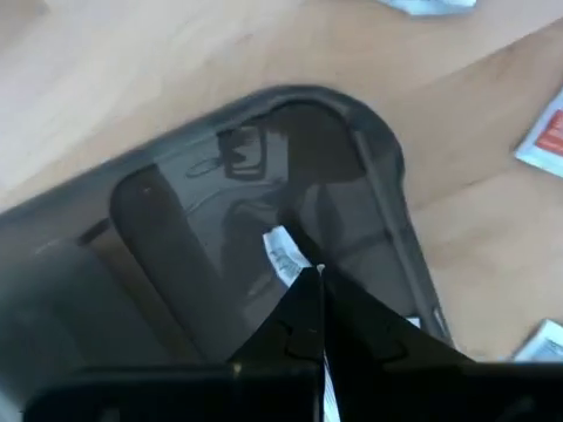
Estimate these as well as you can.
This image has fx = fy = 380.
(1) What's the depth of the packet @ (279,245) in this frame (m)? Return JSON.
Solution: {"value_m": 0.168}
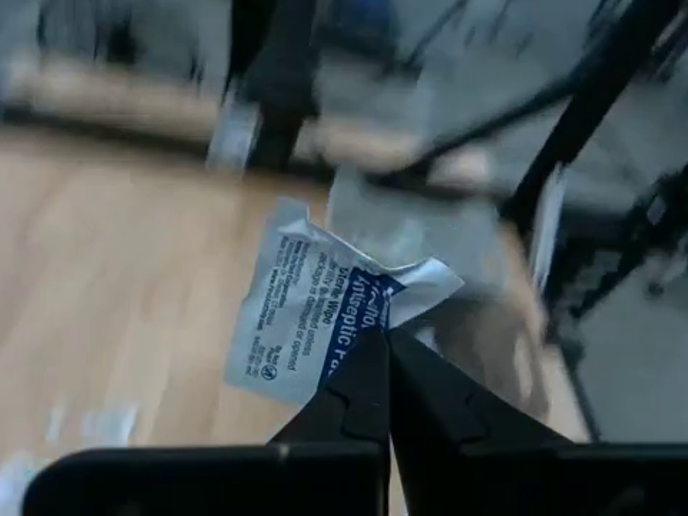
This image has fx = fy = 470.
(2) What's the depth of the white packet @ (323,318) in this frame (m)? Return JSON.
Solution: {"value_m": 0.123}
